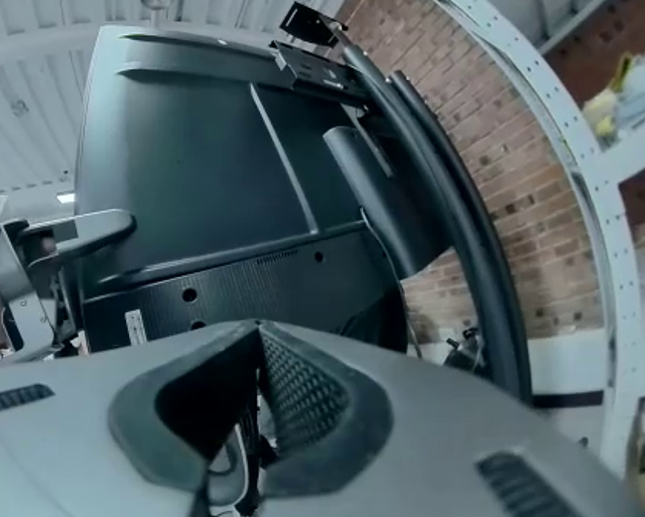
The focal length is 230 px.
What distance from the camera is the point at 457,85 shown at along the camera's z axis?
34.38 inches

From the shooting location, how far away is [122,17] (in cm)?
60.2

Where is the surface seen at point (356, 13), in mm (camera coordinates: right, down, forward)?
(325, -1462, 991)

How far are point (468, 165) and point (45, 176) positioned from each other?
3886mm

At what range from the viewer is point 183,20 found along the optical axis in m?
0.881

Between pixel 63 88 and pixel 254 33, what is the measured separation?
1634mm

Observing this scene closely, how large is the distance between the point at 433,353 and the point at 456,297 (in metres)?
0.371

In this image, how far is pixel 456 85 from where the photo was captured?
87.9 centimetres

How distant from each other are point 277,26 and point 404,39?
110.2 cm

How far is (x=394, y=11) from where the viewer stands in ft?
2.822

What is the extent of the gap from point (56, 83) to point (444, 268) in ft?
9.631

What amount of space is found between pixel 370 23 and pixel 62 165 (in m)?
3.269

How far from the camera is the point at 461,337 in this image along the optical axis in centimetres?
126.9

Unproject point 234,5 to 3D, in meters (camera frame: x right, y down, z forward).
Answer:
(-0.489, -1.746, 0.951)

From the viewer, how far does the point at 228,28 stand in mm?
1090

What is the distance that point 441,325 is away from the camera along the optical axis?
4.442 ft

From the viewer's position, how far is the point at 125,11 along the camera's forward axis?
22.80 inches

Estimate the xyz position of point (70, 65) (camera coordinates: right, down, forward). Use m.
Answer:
(-1.702, -1.318, 0.632)
